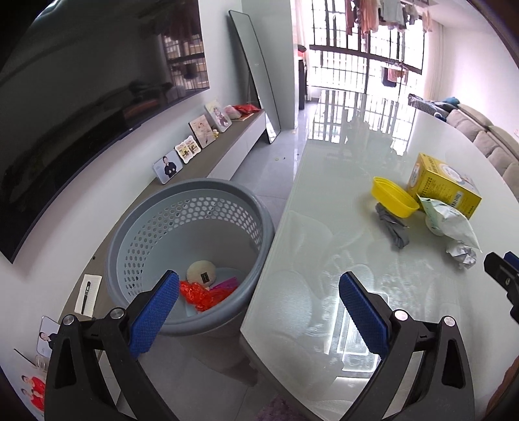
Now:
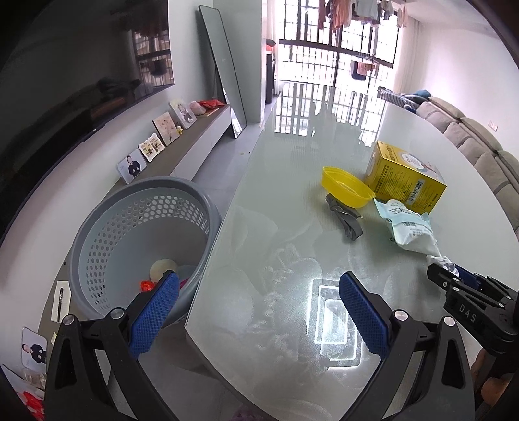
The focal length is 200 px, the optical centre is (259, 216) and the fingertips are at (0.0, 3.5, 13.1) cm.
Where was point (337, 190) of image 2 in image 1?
[387, 200]
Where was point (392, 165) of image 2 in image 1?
[435, 178]
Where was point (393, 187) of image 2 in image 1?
[435, 198]
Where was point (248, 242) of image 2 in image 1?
[305, 246]
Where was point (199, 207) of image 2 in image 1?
[248, 210]
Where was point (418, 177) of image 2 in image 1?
[457, 190]
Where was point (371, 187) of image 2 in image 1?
[415, 197]
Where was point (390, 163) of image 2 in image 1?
[433, 175]
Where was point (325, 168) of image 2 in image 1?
[376, 178]
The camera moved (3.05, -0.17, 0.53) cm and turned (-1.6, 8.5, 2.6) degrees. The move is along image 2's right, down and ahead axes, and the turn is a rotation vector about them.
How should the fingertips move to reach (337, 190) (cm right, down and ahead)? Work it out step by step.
Same point in image 1: (387, 200)
Lens distortion: too large to triangulate
Estimated depth ≈ 21.4 cm
Right of the camera ≈ 8.9 cm
Down from the camera ≈ -3.1 cm
From the fingertips = (right, down, depth) − fingertips = (8.9, -3.1, 21.4) − (0.0, 3.5, 13.1) = (8.9, -6.6, 8.3) cm
Would the fingertips close on that exact spot? no
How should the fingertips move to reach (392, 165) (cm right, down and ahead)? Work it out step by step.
Same point in image 1: (435, 178)
Lens distortion: too large to triangulate
Estimated depth ≈ 20.9 cm
Right of the camera ≈ 17.1 cm
Down from the camera ≈ -6.6 cm
From the fingertips = (right, down, depth) − fingertips = (17.1, -6.6, 20.9) − (0.0, 3.5, 13.1) = (17.1, -10.1, 7.8) cm
Would the fingertips close on that exact spot? no
